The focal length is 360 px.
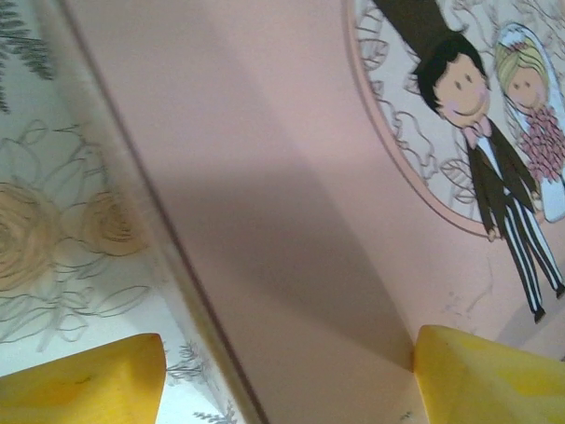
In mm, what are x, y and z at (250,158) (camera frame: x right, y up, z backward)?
(-8, 13, -89)

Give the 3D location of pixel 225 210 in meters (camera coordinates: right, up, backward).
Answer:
(-0.013, 0.000, -0.085)

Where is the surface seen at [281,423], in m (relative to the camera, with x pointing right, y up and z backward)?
(0.000, -0.049, -0.083)

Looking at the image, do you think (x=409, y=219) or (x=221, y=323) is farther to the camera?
(x=409, y=219)

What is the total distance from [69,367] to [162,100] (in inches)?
2.35

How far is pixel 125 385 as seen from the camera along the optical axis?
0.242 ft

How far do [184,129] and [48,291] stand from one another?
91mm

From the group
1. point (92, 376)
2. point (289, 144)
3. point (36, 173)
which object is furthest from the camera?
point (36, 173)

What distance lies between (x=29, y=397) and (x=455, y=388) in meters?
0.083

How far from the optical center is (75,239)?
13.6cm

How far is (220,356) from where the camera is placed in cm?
8.1

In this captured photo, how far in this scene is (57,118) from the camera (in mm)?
137

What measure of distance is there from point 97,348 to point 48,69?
0.369ft

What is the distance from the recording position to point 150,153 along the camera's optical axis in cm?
7.9

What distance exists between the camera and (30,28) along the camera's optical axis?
137mm

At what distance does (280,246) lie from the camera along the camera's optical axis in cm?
9.0

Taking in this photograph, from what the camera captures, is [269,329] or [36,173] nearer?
[269,329]

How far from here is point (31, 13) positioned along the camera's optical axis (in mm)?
137

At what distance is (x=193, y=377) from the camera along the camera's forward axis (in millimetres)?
148

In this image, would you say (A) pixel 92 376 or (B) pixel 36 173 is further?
(B) pixel 36 173

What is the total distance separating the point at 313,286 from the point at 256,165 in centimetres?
3.4

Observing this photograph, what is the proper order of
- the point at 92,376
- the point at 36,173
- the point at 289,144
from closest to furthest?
the point at 92,376 → the point at 289,144 → the point at 36,173

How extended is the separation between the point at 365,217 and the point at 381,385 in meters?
0.045
